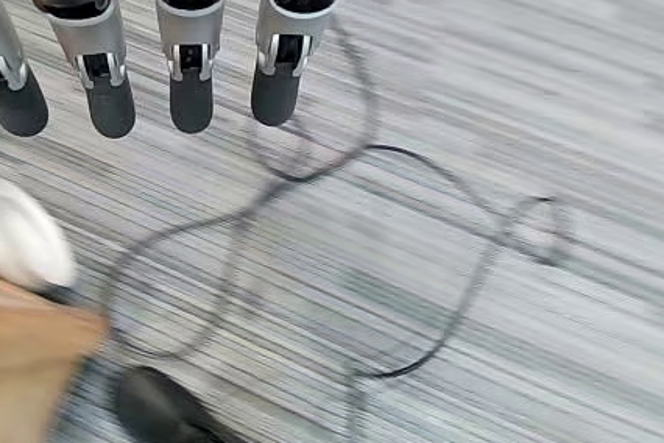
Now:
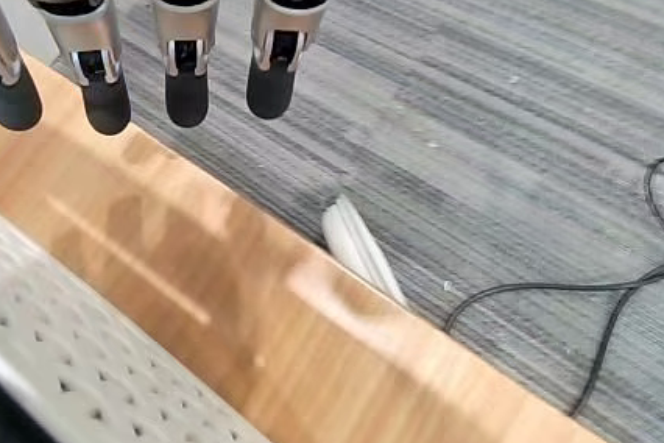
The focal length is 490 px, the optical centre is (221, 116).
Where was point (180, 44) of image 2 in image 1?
on the gripper
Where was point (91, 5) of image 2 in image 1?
on the gripper
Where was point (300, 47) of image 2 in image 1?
on the gripper
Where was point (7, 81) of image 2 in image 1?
on the gripper
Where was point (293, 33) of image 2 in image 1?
on the gripper
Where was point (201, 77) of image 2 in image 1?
on the gripper
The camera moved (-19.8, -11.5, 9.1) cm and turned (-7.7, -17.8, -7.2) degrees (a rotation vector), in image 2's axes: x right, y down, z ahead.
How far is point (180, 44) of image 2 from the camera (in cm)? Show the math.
Same point in image 1: it moves with the camera, so can't triangulate
Depth ≈ 13.5 cm
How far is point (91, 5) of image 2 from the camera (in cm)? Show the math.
Same point in image 1: it moves with the camera, so can't triangulate
Depth ≈ 10.2 cm
